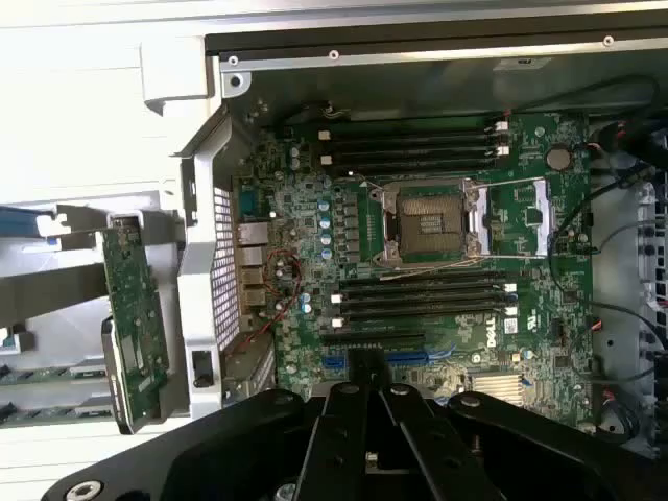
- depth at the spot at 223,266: 28 cm.
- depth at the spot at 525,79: 27 cm.
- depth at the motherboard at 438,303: 36 cm.
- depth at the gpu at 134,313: 32 cm.
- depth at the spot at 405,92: 28 cm.
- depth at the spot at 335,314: 35 cm.
